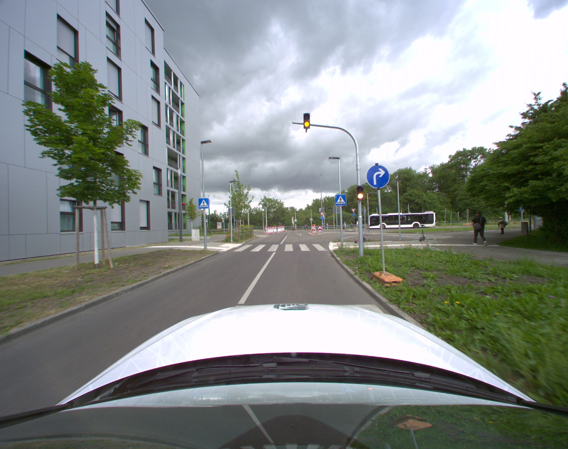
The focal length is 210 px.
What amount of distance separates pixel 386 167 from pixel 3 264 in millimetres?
13070

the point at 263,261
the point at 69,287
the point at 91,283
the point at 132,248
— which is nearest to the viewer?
the point at 69,287

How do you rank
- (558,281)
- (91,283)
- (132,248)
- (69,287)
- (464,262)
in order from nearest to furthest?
(558,281) → (69,287) → (91,283) → (464,262) → (132,248)

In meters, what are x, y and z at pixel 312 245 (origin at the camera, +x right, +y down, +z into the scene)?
(1.76, 1.55, 15.05)

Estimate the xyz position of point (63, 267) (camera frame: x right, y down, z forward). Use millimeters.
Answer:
(-7141, 1393, 6752)

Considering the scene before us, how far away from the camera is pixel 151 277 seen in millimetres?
5953

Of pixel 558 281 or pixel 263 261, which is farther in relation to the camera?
pixel 263 261

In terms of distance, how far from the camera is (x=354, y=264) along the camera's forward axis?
7.30 metres

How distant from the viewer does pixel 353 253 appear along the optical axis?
10185mm

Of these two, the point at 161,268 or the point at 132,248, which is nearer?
the point at 161,268

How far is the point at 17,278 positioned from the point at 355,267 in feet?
29.9

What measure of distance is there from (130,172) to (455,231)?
33594 mm

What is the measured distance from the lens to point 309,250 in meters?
12.4

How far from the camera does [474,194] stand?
13.9 meters

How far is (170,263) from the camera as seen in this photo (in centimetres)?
797

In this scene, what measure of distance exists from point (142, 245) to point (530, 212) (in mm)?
26449

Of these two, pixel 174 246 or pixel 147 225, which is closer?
pixel 174 246

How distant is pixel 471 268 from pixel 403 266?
1.53m

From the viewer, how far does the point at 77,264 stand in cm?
725

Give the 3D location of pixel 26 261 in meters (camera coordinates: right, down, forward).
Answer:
(-9.94, 1.45, 8.08)

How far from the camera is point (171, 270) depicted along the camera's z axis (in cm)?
685

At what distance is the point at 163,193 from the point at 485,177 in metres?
22.0

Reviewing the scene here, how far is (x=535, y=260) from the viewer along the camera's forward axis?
5.72m
